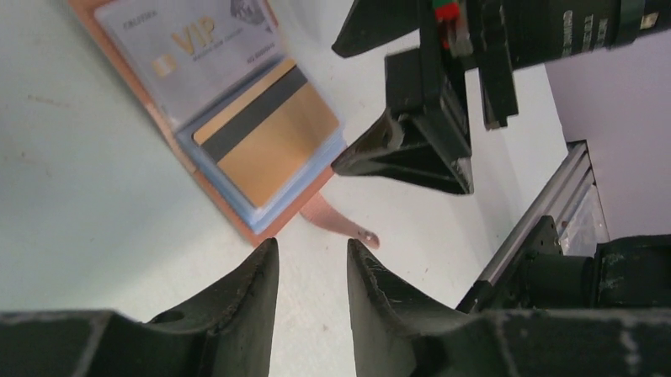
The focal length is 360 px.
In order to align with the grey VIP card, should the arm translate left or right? left
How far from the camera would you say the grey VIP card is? about 7.4 inches
